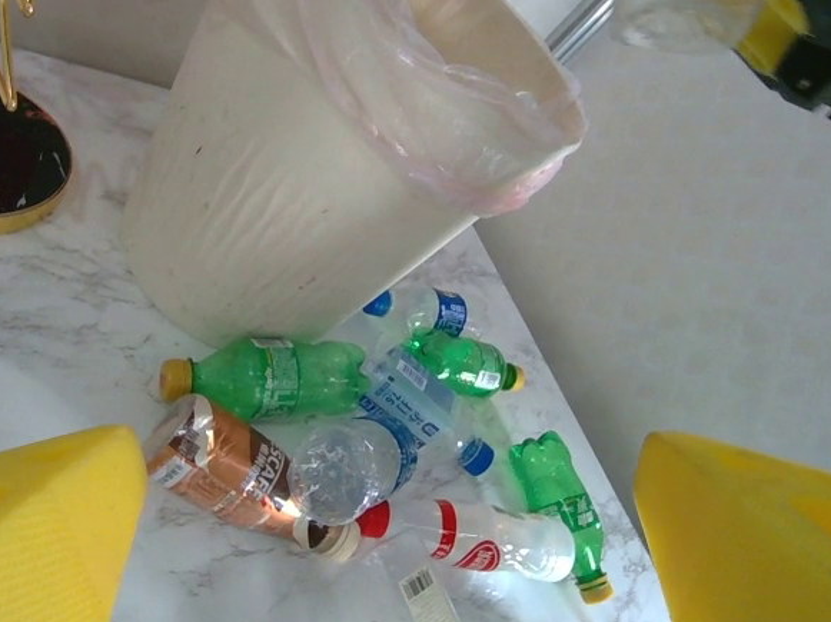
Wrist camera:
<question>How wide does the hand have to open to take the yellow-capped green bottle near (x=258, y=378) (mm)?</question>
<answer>Around 58 millimetres, I'd say.</answer>
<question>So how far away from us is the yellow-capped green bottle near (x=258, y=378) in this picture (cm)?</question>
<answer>Looks like 40.7 centimetres.</answer>
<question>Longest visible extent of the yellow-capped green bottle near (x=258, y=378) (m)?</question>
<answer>0.164 metres, roughly.</answer>
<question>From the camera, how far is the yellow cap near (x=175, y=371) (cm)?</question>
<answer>It's 39.4 centimetres away.</answer>
